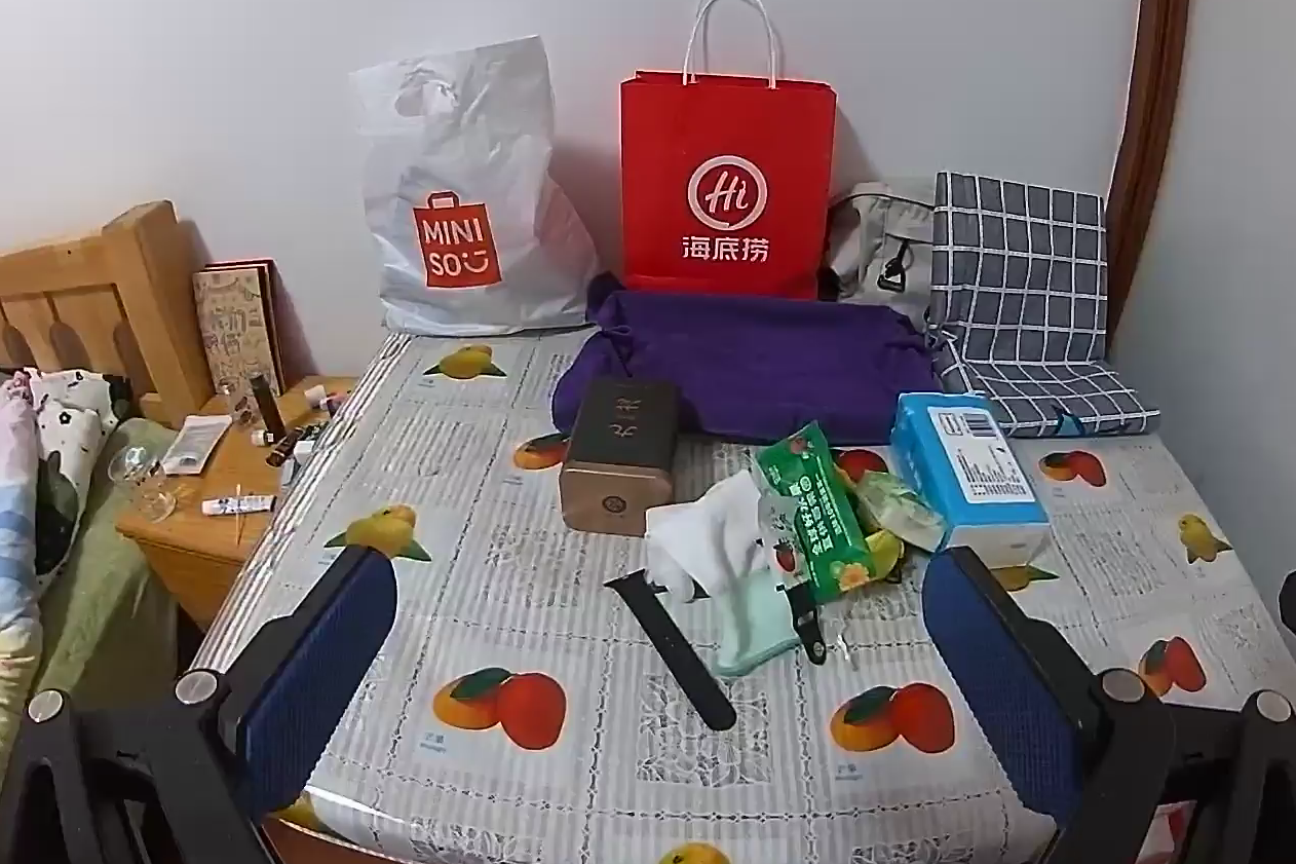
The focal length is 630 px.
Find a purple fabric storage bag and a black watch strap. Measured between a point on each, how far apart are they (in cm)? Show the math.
Purple fabric storage bag: at (745, 362), depth ≈ 66.7 cm
Black watch strap: at (673, 649), depth ≈ 38.6 cm
Offset in the image plane ≈ 20.8 cm
Depth offset = 66.7 − 38.6 = 28.1 cm
Total distance = √(offset in the image plane² + depth offset²) = √(20.8² + 28.1²) = 35.0 cm
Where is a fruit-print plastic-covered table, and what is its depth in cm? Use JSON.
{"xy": [488, 511], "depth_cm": 48.5}
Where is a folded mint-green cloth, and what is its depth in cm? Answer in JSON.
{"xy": [755, 629], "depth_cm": 38.2}
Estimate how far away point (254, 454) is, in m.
0.764
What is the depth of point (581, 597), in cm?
41.8
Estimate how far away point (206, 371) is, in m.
0.868
